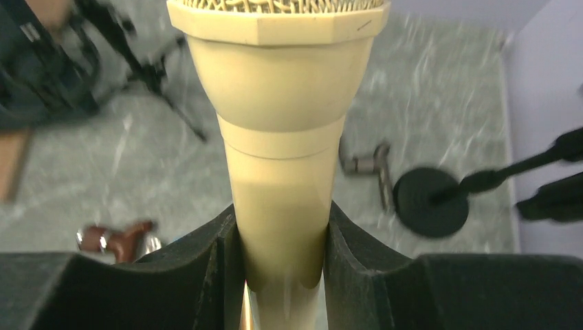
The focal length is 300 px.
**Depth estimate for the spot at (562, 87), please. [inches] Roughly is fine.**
17

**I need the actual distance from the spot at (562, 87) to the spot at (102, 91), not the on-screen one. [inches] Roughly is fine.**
28

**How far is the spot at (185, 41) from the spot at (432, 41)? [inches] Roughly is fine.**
17

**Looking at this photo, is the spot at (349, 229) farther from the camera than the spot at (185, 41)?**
no

